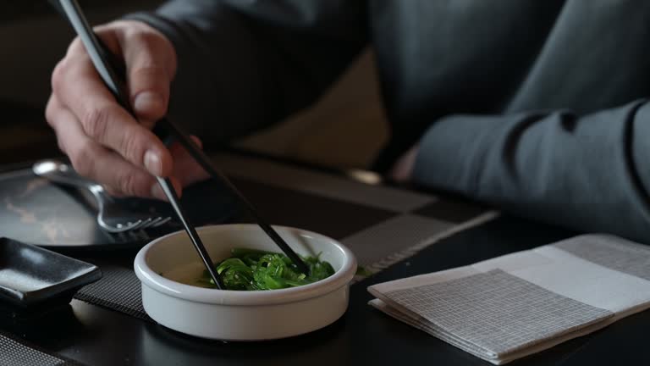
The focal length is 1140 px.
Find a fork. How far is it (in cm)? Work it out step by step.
Position in the image: (105, 201)
Edge pixels: (37, 162), (149, 228)
Size in pixels = √((149 - 37)² + (228 - 162)²) = 130 px
Physical size ≈ 8.8 cm
Distance from the camera = focal length · physical size / size in pixels = 1140 · 8.8 / 130 = 77.2 cm
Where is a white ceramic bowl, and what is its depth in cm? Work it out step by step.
Position in the image: (240, 302)
Edge pixels: (140, 280), (347, 289)
Size in pixels = √((347 - 140)² + (289 - 280)²) = 207 px
Physical size ≈ 11.0 cm
Distance from the camera = focal length · physical size / size in pixels = 1140 · 11.0 / 207 = 60.6 cm
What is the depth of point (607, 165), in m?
0.798
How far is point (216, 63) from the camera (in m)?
0.987
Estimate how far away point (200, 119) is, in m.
0.979
